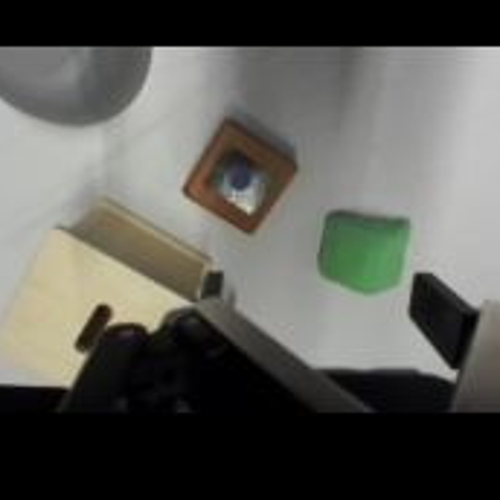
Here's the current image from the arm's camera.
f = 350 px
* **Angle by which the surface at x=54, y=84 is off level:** 24 deg
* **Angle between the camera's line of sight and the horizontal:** 68 deg
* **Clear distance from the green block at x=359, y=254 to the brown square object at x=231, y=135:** 2.6 inches
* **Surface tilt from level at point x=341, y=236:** 28 deg
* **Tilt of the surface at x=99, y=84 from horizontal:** 45 deg
